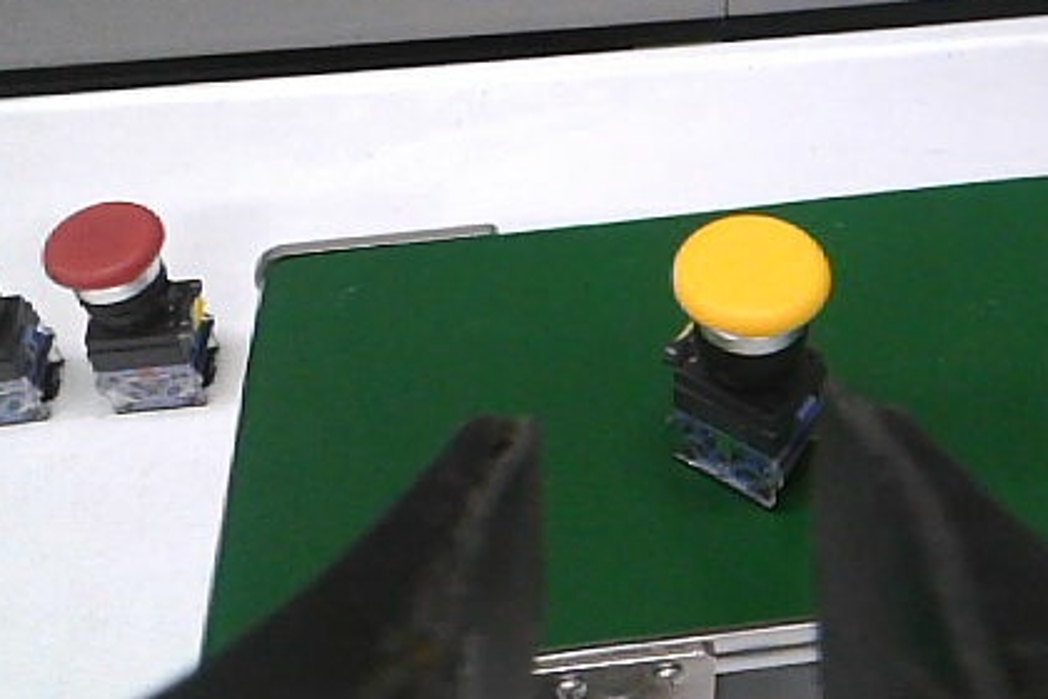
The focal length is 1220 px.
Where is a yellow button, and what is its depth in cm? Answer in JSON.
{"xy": [749, 273], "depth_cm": 29.4}
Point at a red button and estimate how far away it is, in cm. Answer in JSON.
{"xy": [101, 248], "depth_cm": 40.5}
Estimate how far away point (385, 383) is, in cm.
36.8
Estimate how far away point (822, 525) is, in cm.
11.5
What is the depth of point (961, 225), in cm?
40.8
